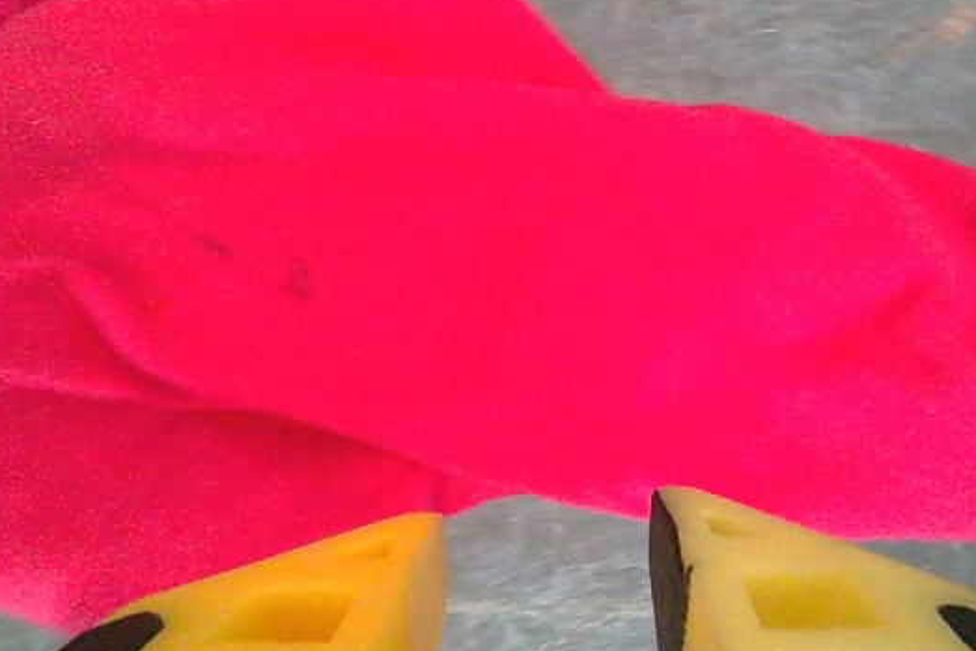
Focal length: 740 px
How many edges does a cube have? A cube has 12 edges.
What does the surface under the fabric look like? It is a greyish surface with a slightly mottled, streaky look.
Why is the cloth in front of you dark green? It isn't green; it's bright pinkish-red.
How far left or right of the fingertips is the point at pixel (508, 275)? Left 1.1 centimetres.
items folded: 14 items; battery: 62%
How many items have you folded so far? I have folded 14 items so far.
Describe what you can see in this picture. A bright pinkish-red piece of fabric lies loosely across a mottled grey surface, with your two yellow gripper fingers reaching in from the bottom edge.
